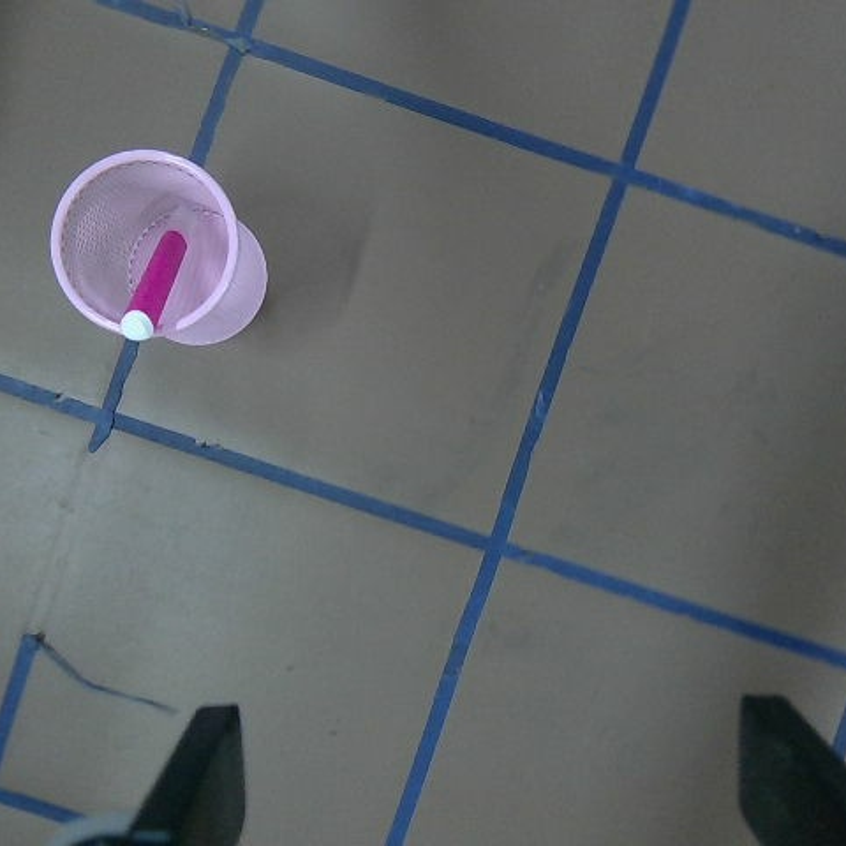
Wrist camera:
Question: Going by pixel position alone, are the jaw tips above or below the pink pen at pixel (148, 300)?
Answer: The jaw tips appear below the pink pen at pixel (148, 300) in the picture.

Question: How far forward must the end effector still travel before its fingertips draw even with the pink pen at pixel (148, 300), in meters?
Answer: 0.237 m or so.

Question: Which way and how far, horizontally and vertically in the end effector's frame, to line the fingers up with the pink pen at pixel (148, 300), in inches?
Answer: It's 5.6 in to the left and 3.5 in up.

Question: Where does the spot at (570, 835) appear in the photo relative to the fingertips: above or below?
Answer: In the photo, the spot at (570, 835) is below the fingertips.

